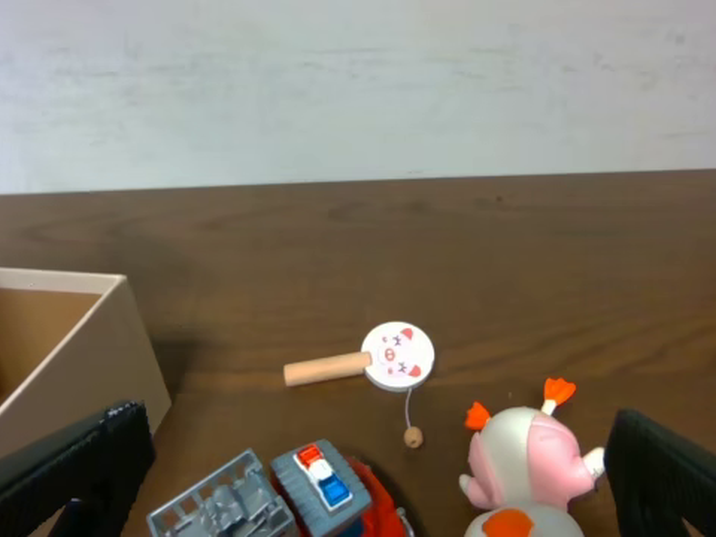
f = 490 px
the depth at the point at (67, 70)? Tell me briefly.
Answer:
Estimated at 53.3 cm.
How far does the point at (94, 179) lie from the point of view of this shot? Tell me briefly.
Answer:
Approximately 60.6 cm.
Which has the lower depth value, the point at (418, 457) or the point at (199, 300)? Tell me briefly.
Answer:
It looks like the point at (418, 457) is nearer.
